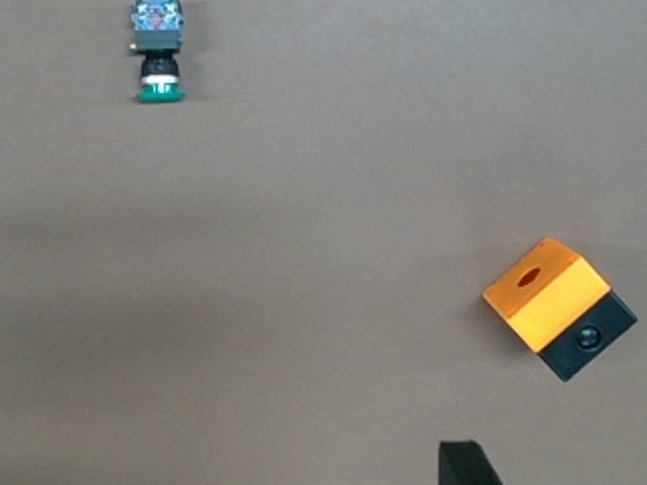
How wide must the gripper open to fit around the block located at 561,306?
3.5 in.
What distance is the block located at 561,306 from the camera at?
22.2 in.
